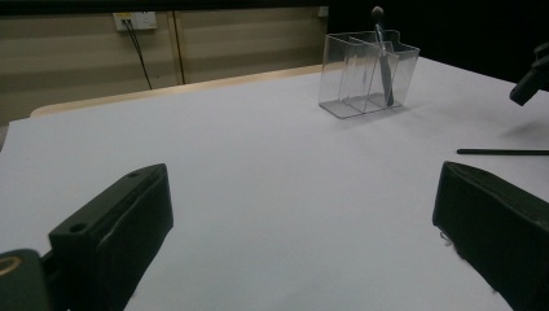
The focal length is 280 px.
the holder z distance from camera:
36.0 cm
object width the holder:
13.1 cm
